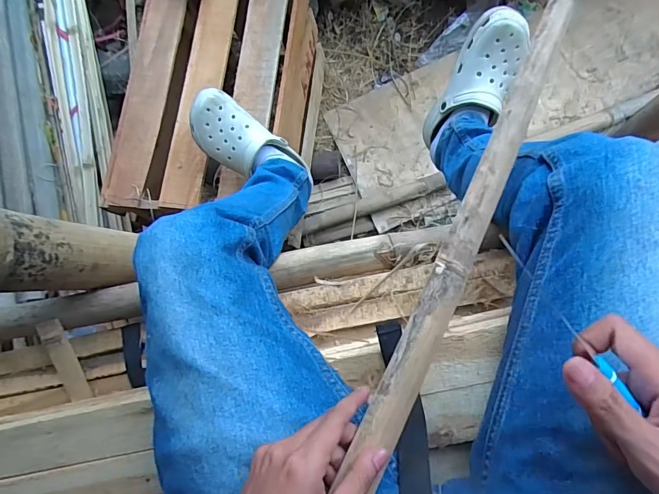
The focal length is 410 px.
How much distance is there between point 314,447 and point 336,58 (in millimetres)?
1213

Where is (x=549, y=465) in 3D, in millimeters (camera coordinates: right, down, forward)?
(154, 153, 289)

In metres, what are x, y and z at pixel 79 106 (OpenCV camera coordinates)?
(-0.756, -0.424, 1.232)

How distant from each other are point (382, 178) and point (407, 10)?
0.547 metres

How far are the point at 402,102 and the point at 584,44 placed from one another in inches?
21.12

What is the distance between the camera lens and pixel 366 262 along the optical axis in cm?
50.0

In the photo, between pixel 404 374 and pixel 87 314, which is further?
pixel 87 314

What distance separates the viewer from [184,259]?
35.6 cm

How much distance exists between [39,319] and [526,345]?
1.770 ft

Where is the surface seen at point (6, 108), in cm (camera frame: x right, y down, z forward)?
(-91.5, -39.2, 115.5)

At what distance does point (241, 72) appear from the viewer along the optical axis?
34.47 inches

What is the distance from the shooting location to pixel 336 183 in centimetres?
120.5

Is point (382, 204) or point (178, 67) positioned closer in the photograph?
point (178, 67)

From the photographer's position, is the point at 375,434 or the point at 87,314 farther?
the point at 87,314

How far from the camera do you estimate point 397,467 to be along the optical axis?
0.342 m

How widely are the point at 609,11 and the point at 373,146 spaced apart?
760 millimetres

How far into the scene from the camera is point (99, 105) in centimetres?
123.8

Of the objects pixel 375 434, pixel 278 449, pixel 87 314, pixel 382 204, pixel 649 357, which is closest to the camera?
pixel 649 357

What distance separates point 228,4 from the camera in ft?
2.998

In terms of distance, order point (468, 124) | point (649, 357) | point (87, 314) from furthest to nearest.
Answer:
point (468, 124)
point (87, 314)
point (649, 357)

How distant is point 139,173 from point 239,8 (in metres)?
0.434

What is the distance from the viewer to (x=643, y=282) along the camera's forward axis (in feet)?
0.935

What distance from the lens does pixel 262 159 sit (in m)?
0.722
